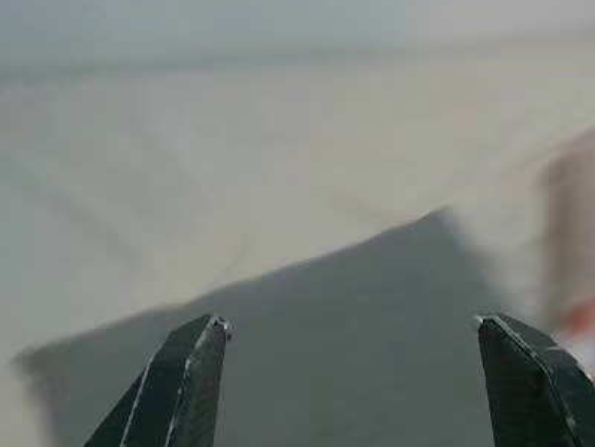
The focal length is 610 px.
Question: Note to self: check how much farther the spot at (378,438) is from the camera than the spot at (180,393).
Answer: 31.6 cm

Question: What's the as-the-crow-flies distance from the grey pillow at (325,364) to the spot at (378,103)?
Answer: 54.1 cm

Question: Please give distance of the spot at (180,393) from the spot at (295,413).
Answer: 34.3 cm

